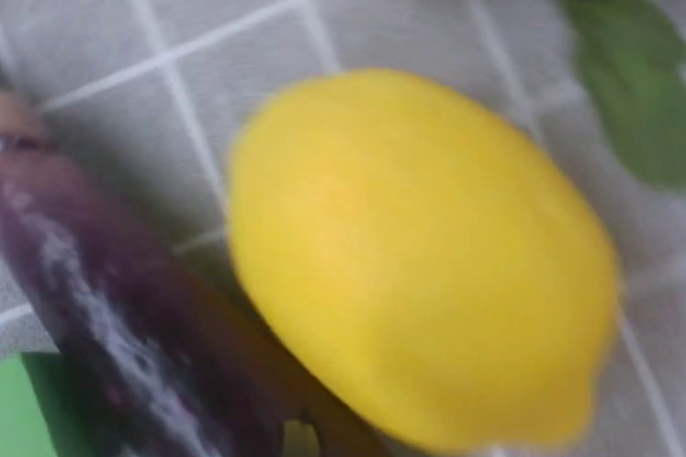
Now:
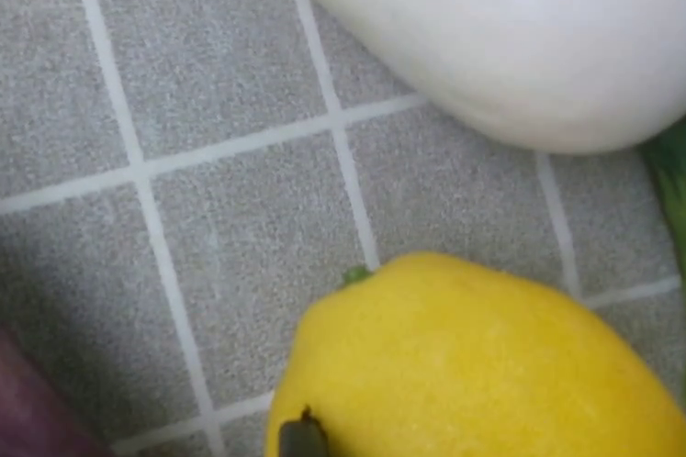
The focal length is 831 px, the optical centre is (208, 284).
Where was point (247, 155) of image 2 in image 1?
[240, 34]
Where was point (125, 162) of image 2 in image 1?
[154, 53]
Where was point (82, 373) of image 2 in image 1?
[137, 199]
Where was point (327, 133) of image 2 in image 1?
[298, 7]
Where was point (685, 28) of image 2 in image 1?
out of view
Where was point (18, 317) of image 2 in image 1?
[91, 165]
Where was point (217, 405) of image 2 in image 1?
hidden
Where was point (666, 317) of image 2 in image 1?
[603, 107]
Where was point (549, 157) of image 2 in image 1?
out of view
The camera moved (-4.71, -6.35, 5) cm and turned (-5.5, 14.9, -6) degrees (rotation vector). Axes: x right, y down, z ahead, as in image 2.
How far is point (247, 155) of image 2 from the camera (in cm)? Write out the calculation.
Match in image 1: (240, 34)
Lens distortion: small
Corrected for the turn = (240, 34) rotated by (5.5, -14.9, 6) degrees = (51, -69)
Disparity in y = -69 - 155 = -224 px
Pixels from centre = -69 - 284 = -353 px
Depth = (focal length * move down - pixels from centre * move ahead) / disparity = (831 * (-6.35) - (-353) * 5) / (-224) = (-5276.85 - (-1765)) / (-224) = -3511.85 / (-224) = 15.7 cm
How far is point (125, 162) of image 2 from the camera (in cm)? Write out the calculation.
Match in image 1: (154, 53)
Lens distortion: small
Corrected for the turn = (154, 53) rotated by (5.5, -14.9, 6) degrees = (-46, -67)
Disparity in y = -67 - 162 = -229 px
Pixels from centre = -67 - 284 = -351 px
Depth = (focal length * move down - pixels from centre * move ahead) / disparity = (831 * (-6.35) - (-351) * 5) / (-229) = (-5276.85 - (-1755)) / (-229) = -3521.85 / (-229) = 15.4 cm
